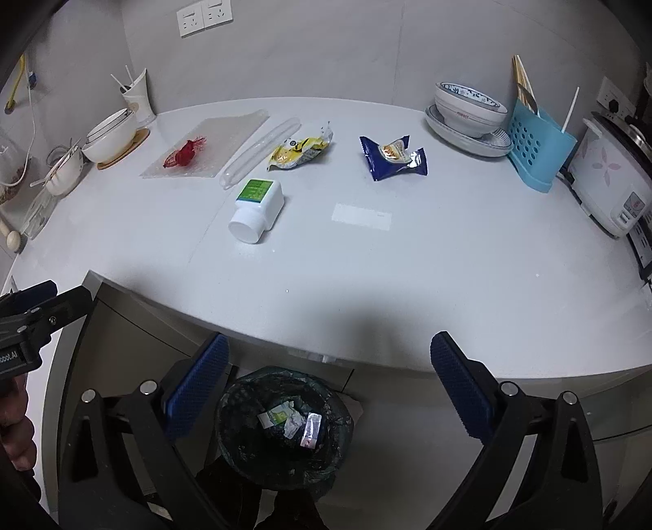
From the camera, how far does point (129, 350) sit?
1.226 feet

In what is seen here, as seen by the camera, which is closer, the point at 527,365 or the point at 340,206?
the point at 527,365

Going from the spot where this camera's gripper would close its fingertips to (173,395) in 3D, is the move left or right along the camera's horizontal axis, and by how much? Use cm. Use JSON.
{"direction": "left", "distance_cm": 5.1}

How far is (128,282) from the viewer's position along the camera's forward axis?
0.241m

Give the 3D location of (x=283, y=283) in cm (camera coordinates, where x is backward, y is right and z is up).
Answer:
(-24.2, -4.6, -1.6)

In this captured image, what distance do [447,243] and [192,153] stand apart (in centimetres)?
41.5

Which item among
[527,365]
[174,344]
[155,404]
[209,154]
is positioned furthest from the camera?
[174,344]

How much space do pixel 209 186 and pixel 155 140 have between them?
34.1 centimetres

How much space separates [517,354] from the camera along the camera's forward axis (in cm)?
19.4

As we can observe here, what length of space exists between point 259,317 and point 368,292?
0.343 ft

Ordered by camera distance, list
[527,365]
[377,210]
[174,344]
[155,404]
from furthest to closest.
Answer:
[174,344] > [377,210] > [527,365] > [155,404]

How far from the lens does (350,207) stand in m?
0.296

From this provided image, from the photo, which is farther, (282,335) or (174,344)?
(174,344)

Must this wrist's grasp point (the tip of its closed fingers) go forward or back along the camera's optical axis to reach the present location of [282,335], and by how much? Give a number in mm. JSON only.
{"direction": "forward", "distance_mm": 85}

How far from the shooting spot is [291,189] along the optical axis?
31.5cm

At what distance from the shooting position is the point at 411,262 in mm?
254

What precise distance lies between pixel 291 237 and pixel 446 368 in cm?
21.5

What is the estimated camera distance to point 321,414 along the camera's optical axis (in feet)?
1.970

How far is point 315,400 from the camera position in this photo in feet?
1.715

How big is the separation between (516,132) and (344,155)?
362 mm

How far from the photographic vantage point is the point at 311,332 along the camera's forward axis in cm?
21.5

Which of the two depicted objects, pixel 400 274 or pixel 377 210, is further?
pixel 377 210

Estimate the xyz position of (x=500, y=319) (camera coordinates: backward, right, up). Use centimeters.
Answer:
(-21.6, 17.7, -5.5)

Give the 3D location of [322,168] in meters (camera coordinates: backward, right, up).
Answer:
(-0.339, -0.013, 0.140)

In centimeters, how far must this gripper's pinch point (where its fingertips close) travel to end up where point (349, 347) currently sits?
8.6

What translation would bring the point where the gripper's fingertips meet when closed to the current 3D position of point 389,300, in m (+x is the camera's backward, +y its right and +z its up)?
(-0.102, 0.053, 0.005)

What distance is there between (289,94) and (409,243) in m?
0.502
